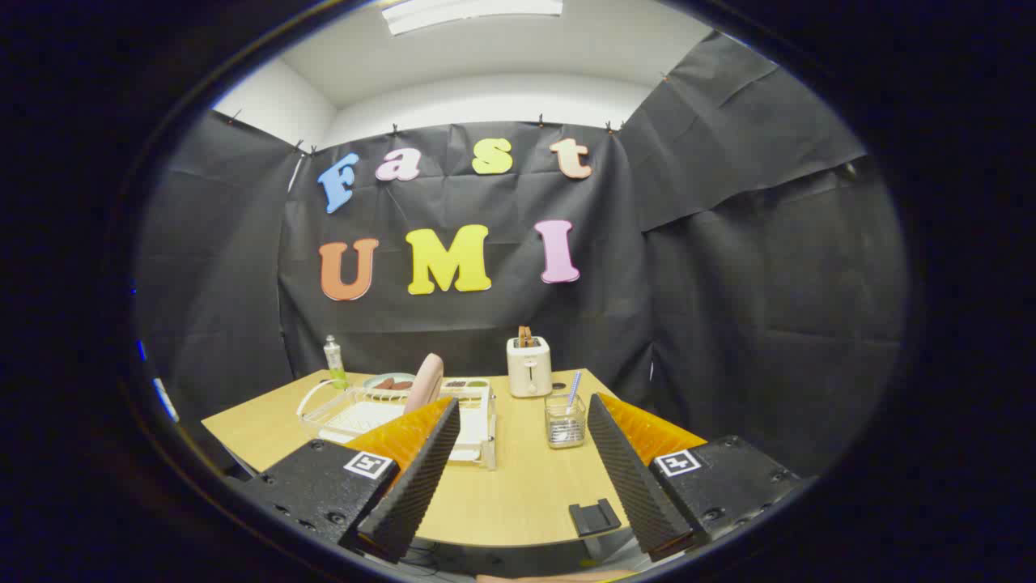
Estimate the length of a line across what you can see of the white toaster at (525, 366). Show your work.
True size ≈ 12.1 cm
Opposite edges: (508, 368), (550, 365)
Apparent size = √((550 - 508)² + (368 - 365)²) = 42 px
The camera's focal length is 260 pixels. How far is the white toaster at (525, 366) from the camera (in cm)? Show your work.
Distance from the camera = focal length · true size / apparent size = 260 · 12.1 / 42 = 74.9 cm
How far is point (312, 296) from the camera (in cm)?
91.9
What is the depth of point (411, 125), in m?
1.034
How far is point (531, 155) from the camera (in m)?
1.110
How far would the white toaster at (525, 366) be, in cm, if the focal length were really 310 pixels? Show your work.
Distance from the camera = focal length · true size / apparent size = 310 · 12.1 / 42 = 89.3 cm
